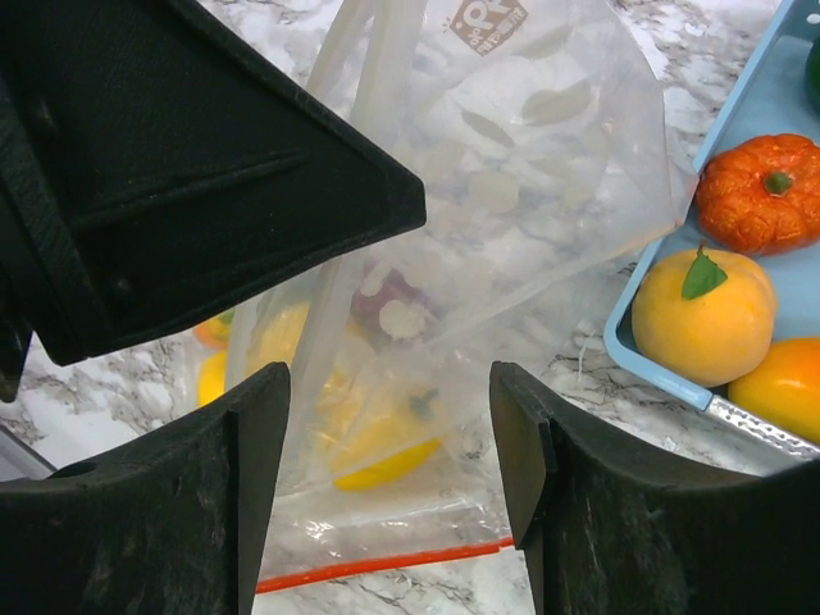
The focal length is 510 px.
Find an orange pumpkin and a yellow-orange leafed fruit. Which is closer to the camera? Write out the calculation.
Orange pumpkin: at (762, 192), depth: about 30.5 cm
Yellow-orange leafed fruit: at (705, 314), depth: about 27.1 cm
Compare the depths: 27.1 < 30.5
Closer: yellow-orange leafed fruit
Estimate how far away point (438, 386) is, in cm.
36.9
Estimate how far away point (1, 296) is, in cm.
7.5
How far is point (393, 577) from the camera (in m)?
0.375
